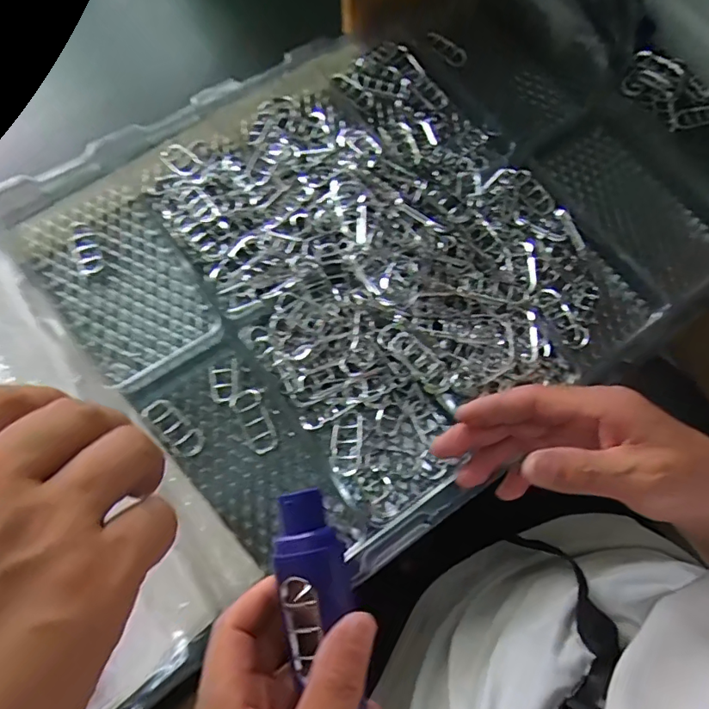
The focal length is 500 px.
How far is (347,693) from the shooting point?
0.695ft

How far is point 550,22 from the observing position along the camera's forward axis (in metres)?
0.506

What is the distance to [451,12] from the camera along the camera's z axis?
2.036ft

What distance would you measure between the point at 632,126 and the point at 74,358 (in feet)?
1.784

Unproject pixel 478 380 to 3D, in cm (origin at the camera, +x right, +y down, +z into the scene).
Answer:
(9.7, 2.1, 38.0)

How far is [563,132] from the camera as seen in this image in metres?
0.480

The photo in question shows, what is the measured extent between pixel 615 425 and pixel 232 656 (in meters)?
0.228

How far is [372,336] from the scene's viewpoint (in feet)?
1.318

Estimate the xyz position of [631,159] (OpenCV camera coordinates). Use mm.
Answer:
(265, -184, 465)

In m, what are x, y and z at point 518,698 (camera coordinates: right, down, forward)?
(0.109, 0.229, 0.308)

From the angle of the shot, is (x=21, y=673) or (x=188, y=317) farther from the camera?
(x=188, y=317)

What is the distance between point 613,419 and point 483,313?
0.548ft

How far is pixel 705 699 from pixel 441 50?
59.1cm

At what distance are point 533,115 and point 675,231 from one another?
17.7 cm

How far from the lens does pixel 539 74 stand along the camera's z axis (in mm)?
512

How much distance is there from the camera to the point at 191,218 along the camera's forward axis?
45.4 cm

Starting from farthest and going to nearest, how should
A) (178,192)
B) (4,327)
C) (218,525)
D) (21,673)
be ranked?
(178,192), (4,327), (218,525), (21,673)

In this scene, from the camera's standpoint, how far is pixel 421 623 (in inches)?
19.08

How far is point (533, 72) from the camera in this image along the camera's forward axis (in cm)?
51.5

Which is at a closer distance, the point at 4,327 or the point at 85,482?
the point at 85,482

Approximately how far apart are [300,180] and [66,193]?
0.699ft

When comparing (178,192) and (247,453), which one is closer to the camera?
(247,453)

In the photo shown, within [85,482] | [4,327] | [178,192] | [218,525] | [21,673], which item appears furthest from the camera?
[178,192]
